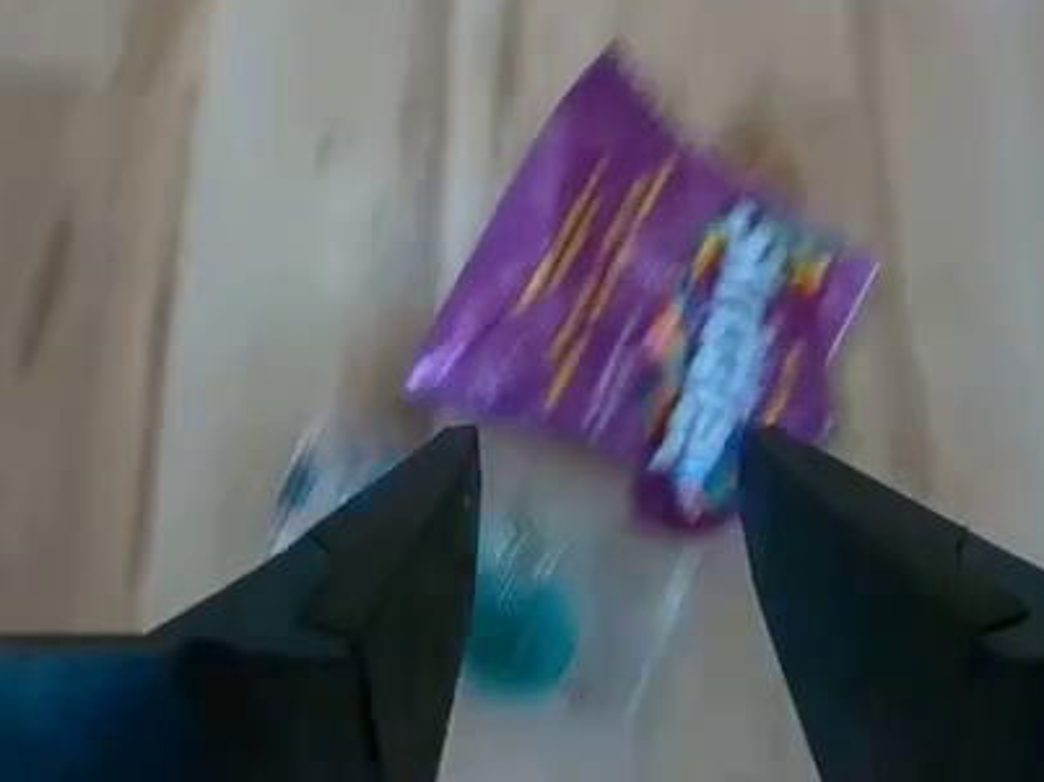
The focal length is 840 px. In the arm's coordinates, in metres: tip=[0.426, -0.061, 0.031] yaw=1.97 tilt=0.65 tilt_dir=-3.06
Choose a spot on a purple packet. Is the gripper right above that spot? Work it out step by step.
Purple packet: at (642, 328)
Spot straight below the gripper: (550, 488)
Offset right in the image ≈ 0.018 m
Offset up in the image ≈ 0.029 m
Image right, in the arm's axes = (cos(yaw), sin(yaw)) = (cos(1.97), sin(1.97)) = (-0.389, 0.921)
Image up, in the arm's axes = (-sin(yaw), cos(yaw)) = (-0.921, -0.389)
Move = offset right · image right + offset up · image up = 0.018 · (-0.389, 0.921) + 0.029 · (-0.921, -0.389) = (-0.034, 0.005) m
Goal = tip + move = (0.426, -0.061) + (-0.034, 0.005) = (0.392, -0.056) m
Distance to move = √((-0.034)² + 0.005²) = 0.034 m
Lined up (within 0.02 m)? 0.034 ≥ 0.02, so no
